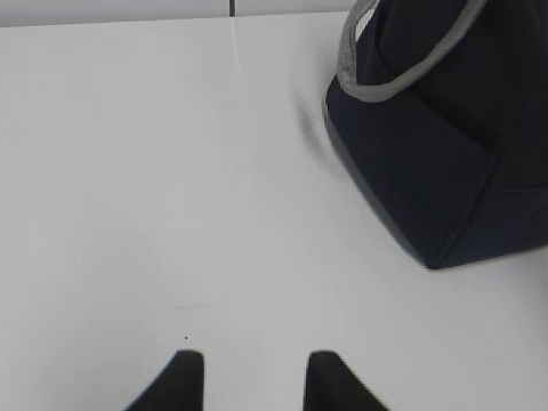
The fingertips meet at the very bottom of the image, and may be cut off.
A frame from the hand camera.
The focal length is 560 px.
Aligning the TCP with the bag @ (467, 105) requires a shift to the right.
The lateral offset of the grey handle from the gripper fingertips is 8.8cm to the right.
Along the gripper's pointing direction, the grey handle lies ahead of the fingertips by 35.1cm.
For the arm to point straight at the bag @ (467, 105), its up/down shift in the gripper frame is 3.2cm up.
